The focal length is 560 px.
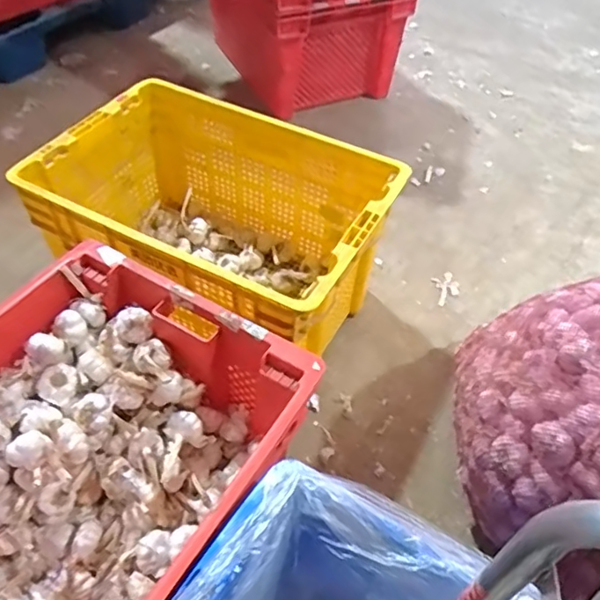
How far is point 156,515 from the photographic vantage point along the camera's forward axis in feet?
2.503

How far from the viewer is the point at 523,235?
4.689ft

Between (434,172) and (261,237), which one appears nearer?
(261,237)

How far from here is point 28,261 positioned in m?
1.262

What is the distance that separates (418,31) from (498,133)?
66.6 centimetres

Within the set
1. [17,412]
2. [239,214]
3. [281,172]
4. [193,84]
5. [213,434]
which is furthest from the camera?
[193,84]

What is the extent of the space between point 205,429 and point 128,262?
27.6cm

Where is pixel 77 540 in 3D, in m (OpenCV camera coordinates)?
(-0.300, 0.325, 0.738)

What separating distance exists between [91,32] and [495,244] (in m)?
1.448

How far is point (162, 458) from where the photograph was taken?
0.772 m

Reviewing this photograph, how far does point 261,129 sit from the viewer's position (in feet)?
3.665

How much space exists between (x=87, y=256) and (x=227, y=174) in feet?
1.714

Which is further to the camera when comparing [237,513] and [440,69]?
[440,69]

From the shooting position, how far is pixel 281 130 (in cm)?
109.6

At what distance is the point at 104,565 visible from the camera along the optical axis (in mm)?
743

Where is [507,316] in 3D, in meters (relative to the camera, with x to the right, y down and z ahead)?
(0.342, 0.027, 0.922)

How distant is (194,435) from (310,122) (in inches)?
44.33

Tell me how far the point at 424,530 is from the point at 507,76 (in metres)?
1.837

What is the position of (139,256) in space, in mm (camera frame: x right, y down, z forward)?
(-259, -70, 897)

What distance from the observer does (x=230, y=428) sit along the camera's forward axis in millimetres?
850

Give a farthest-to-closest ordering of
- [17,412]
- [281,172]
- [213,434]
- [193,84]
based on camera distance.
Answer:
[193,84], [281,172], [213,434], [17,412]

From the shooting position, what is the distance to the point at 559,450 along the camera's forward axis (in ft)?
2.189

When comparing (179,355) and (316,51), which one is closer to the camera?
(179,355)
